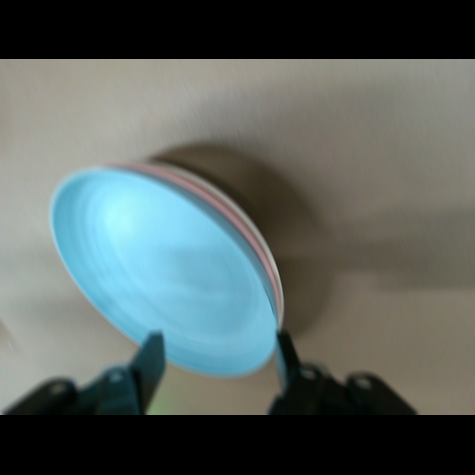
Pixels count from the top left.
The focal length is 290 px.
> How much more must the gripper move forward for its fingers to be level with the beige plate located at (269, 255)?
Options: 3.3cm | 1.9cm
1.9cm
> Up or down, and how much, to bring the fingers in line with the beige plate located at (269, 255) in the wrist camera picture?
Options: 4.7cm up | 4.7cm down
4.7cm up
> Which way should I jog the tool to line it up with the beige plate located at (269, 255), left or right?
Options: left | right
right
